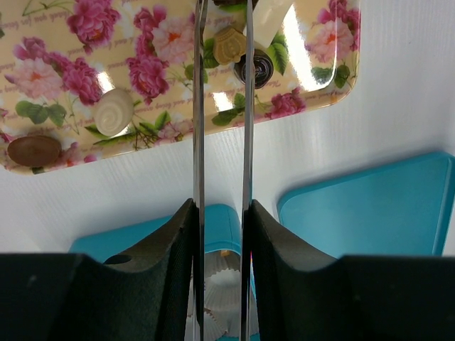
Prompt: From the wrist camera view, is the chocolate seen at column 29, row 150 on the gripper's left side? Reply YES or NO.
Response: YES.

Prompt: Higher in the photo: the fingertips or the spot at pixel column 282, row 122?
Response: The spot at pixel column 282, row 122 is higher in the photo.

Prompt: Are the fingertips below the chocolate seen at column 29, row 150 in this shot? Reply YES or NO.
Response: YES.

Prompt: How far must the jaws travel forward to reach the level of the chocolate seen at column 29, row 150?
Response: Around 7.0 centimetres to go.

